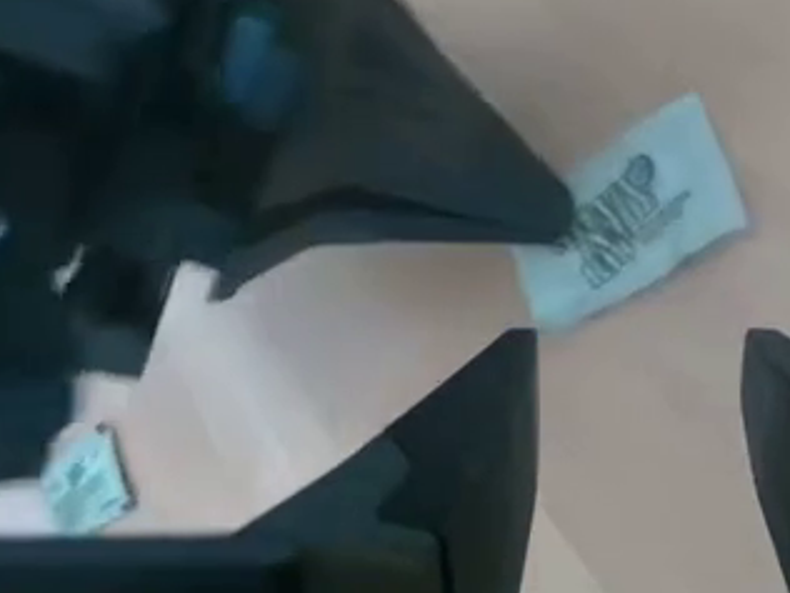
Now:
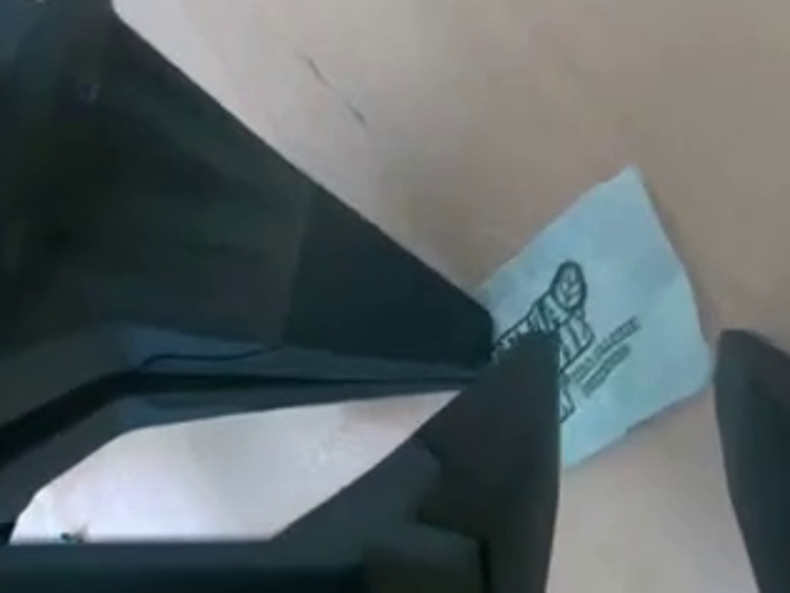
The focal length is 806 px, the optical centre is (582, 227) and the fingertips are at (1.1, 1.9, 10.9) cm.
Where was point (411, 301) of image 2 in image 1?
[523, 184]
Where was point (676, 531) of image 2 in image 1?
[706, 348]
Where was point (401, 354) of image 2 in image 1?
[510, 217]
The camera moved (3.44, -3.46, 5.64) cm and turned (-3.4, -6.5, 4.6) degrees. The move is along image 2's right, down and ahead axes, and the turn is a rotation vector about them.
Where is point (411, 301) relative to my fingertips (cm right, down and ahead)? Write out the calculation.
In image 1: (523, 184)
Lens distortion: small
Without the rotation = (523, 184) rotated by (3.4, 6.5, -4.6) degrees = (609, 137)
Disparity in x = 609 - 411 = 198 px
Pixels from centre = 609 - 582 = 27 px
Depth = (focal length * move right - pixels from centre * move ahead) / disparity = (806 * 3.44 - 27 * 5.64) / 198 = (2772.64 - 152.28) / 198 = 2620.36 / 198 = 13.2 cm
Right of the camera = (x - centre x) * depth / focal length = (411 - 582) * 13.2 / 806 = -2.8 cm
Down from the camera = (y - centre y) * depth / focal length = (301 - 227) * 13.2 / 806 = 1.2 cm
From the fingertips = (right, down, depth) - fingertips = (-2.8, 1.2, 13.2) - (1.1, 1.9, 10.9) = (-3.9, -0.7, 2.3) cm
Would closing now pinch that exact spot? no
